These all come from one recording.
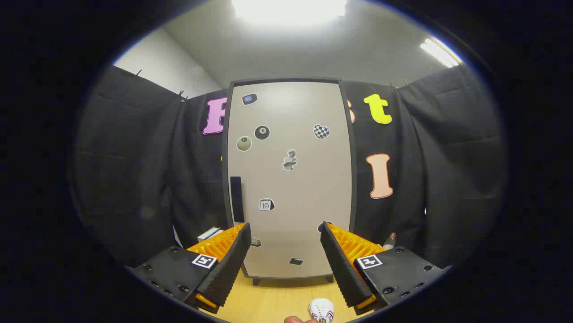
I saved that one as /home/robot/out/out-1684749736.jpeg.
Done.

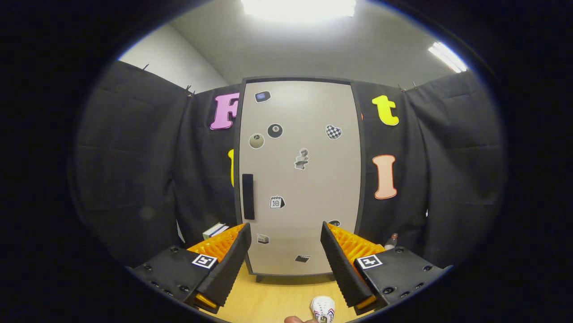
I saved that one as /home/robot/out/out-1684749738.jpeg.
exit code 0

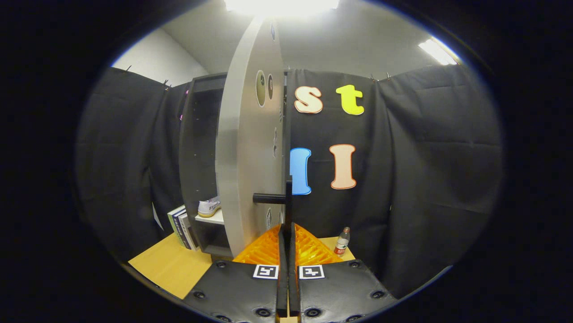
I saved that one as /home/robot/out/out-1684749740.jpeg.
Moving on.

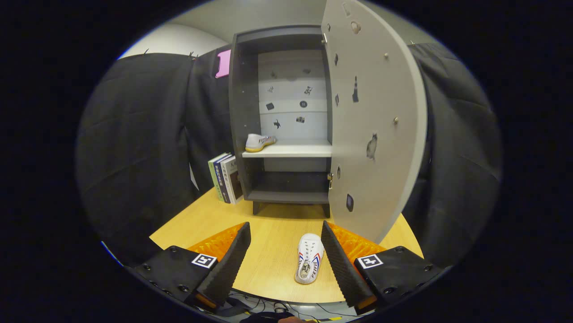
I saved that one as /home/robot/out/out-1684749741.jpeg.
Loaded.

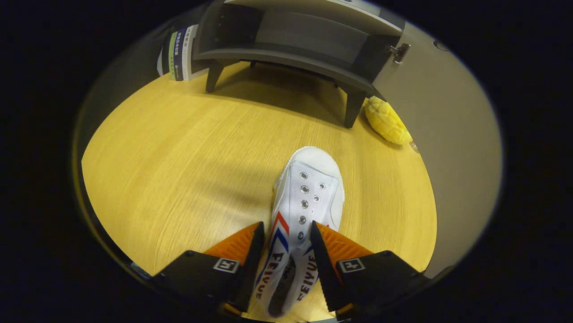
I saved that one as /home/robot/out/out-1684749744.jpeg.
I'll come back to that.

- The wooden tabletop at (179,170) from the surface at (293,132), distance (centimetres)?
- The straight-line distance between the wooden tabletop at (179,170) and the surface at (293,132) is 17.3 cm.
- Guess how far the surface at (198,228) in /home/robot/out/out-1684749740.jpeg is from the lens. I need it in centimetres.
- The camera is separated from the surface at (198,228) in /home/robot/out/out-1684749740.jpeg by 45.0 cm.
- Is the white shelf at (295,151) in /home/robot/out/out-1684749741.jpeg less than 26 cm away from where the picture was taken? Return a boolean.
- False
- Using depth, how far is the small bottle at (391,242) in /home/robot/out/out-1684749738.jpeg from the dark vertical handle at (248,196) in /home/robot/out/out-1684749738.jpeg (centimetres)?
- The estimated distance from the dark vertical handle at (248,196) in /home/robot/out/out-1684749738.jpeg to the small bottle at (391,242) in /home/robot/out/out-1684749738.jpeg is 79.7 cm.
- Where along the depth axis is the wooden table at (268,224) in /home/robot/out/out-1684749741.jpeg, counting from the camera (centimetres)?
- The z-distance from the camera to the wooden table at (268,224) in /home/robot/out/out-1684749741.jpeg is 54.5 cm.
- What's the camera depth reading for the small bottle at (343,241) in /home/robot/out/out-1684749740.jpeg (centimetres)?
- The small bottle at (343,241) in /home/robot/out/out-1684749740.jpeg has a depth from the camera of 55.9 cm.
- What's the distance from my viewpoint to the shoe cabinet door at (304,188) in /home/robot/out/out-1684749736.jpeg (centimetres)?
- The shoe cabinet door at (304,188) in /home/robot/out/out-1684749736.jpeg lies at roughly 39.3 cm from the camera.
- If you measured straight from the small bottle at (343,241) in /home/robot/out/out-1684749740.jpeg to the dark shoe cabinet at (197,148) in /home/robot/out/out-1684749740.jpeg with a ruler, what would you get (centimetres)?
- The estimated distance from the dark shoe cabinet at (197,148) in /home/robot/out/out-1684749740.jpeg to the small bottle at (343,241) in /home/robot/out/out-1684749740.jpeg is 76.5 cm.
